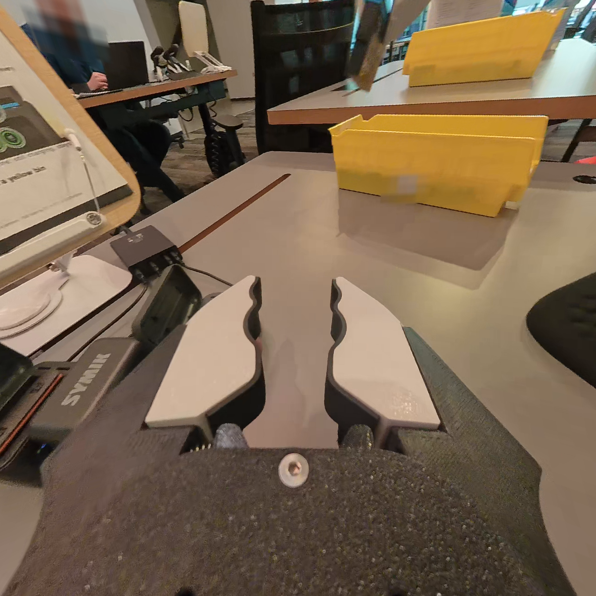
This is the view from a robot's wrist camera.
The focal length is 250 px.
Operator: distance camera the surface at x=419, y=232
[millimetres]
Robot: 358 millimetres
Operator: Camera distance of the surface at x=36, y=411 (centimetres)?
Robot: 17.0 centimetres
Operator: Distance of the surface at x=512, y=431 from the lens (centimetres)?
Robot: 17.5 centimetres
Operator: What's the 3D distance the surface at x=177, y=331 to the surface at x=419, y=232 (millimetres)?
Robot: 361 millimetres
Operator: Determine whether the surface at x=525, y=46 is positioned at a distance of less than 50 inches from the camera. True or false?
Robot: true
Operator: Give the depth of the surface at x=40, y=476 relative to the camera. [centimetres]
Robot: 16.3 centimetres
